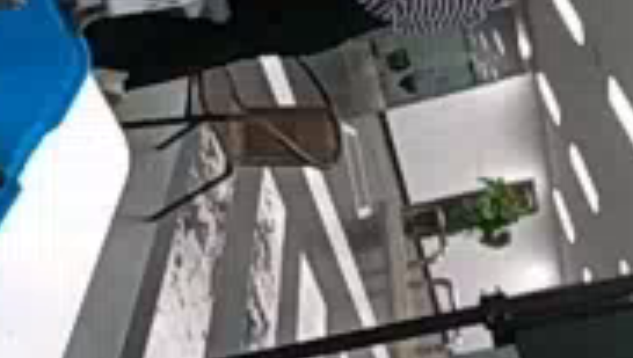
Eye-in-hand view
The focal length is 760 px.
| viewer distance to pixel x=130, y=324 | 2.4 meters |
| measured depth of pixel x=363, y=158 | 7.7 meters |
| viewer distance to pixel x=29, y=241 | 0.7 meters |
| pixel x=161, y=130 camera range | 3.2 meters |
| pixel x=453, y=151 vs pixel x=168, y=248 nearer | Pixel x=168, y=248 |
